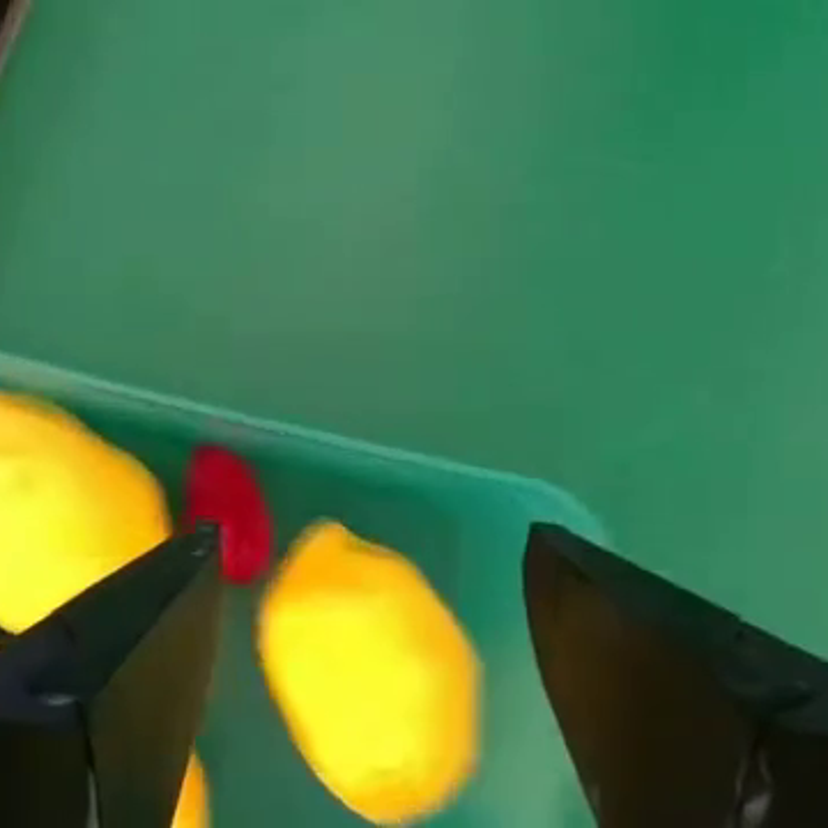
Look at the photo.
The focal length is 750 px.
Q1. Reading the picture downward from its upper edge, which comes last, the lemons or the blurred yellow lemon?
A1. the blurred yellow lemon

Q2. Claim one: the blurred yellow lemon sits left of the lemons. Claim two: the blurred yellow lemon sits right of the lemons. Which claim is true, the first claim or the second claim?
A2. the second claim

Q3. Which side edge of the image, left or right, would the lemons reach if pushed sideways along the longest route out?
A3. right

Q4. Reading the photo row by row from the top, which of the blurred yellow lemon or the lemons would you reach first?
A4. the lemons

